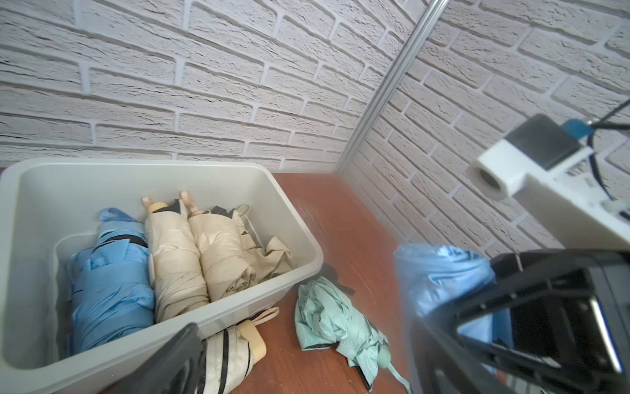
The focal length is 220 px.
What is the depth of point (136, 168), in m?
0.28
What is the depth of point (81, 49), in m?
0.34
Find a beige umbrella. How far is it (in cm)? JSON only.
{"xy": [178, 283], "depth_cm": 25.0}
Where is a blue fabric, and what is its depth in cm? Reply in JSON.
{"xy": [108, 271], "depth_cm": 23.9}
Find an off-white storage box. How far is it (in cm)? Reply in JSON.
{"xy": [55, 193], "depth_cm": 24.2}
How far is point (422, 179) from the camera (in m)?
0.69
